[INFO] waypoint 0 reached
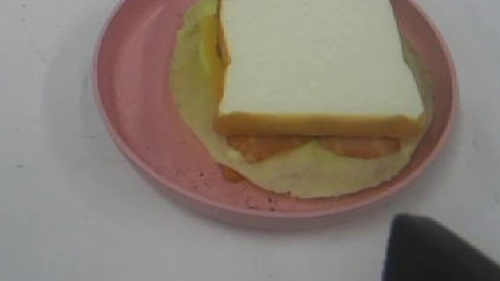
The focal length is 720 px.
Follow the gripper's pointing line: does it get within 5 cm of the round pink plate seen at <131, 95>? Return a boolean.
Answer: false
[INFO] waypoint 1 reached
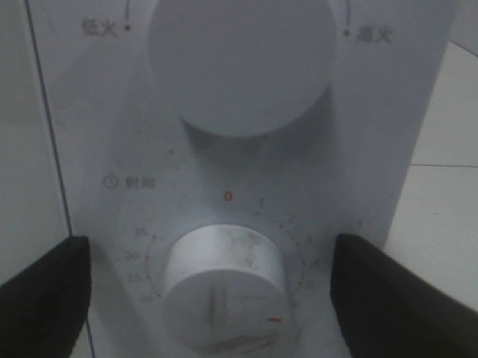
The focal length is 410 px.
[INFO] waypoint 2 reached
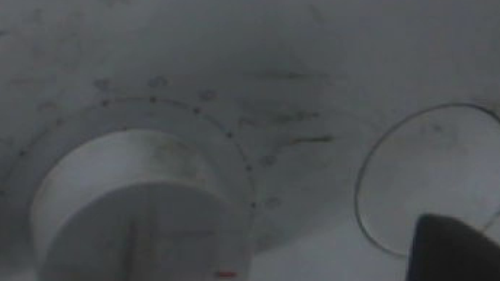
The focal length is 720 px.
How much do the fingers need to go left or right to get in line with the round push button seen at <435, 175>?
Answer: 5.3 cm right
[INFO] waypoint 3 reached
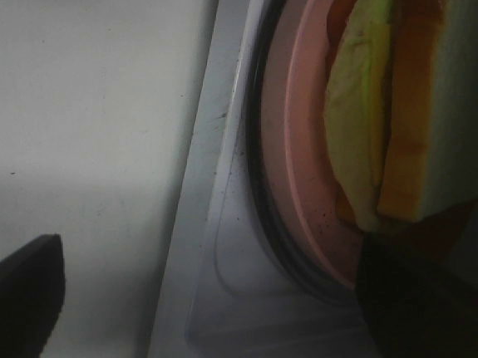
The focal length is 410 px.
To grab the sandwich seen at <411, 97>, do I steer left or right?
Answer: right
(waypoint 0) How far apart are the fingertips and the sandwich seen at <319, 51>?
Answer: approximately 30.2 cm
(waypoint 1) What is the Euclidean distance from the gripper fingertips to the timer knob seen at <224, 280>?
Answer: approximately 0.8 cm
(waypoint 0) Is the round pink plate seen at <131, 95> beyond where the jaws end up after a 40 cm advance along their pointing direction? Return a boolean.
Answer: false
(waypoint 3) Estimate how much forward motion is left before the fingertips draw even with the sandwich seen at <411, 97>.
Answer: approximately 8.8 cm
